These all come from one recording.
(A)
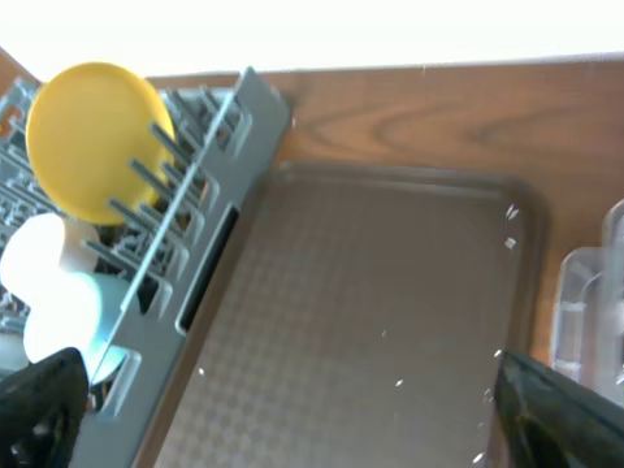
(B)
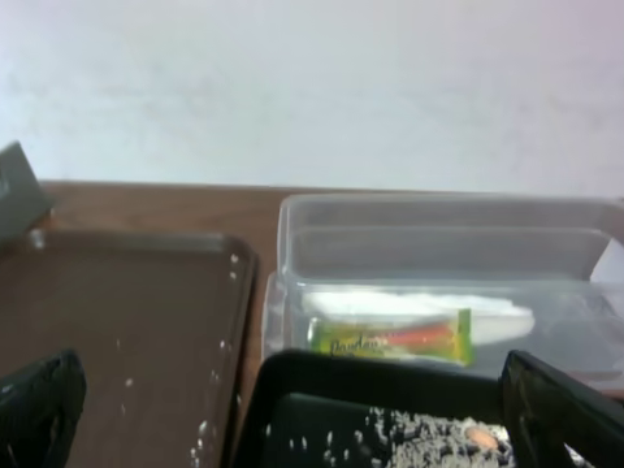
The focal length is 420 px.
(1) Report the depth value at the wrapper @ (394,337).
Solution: 35.3 centimeters
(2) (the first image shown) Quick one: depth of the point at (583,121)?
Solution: 40.6 centimeters
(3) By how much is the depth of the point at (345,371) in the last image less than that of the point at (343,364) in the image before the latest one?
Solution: 6.3 centimeters
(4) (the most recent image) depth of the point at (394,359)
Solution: 34.0 centimeters
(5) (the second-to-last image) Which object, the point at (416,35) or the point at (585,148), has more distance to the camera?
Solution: The point at (416,35)
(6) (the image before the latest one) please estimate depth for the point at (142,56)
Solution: 68.2 centimeters
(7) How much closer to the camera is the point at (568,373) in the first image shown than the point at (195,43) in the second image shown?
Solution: 21.1 centimeters
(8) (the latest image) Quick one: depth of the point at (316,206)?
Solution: 39.3 centimeters
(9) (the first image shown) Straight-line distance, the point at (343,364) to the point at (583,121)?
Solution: 31.6 centimeters
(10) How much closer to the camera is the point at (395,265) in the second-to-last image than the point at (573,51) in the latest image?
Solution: 13.0 centimeters
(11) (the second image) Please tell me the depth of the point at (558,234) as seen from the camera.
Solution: 41.8 centimeters
